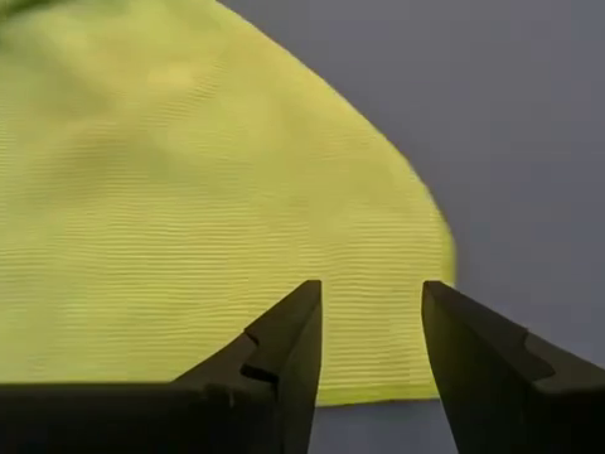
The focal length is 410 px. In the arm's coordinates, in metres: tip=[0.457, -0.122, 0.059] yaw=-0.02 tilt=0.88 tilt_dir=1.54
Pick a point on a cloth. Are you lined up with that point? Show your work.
Cloth: at (161, 178)
Spot straight below the gripper: (358, 343)
Gap right in the image ≈ -0.086 m
Gap up in the image ≈ 0.070 m
Image right, in the arm's axes = (cos(yaw), sin(yaw)) = (cos(-0.02), sin(-0.02)) = (1.000, -0.020)
Image up, in the arm's axes = (-sin(yaw), cos(yaw)) = (0.020, 1.000)
Move = gap right · image right + gap up · image up = -0.086 · (1.000, -0.020) + 0.070 · (0.020, 1.000) = (-0.085, 0.072) m
Target = tip + move = (0.457, -0.122) + (-0.085, 0.072) = (0.372, -0.050) m
Length of the move = √((-0.085)² + 0.072²) = 0.111 m
Lined up (within 0.02 m)? 0.111 ≥ 0.02, so no
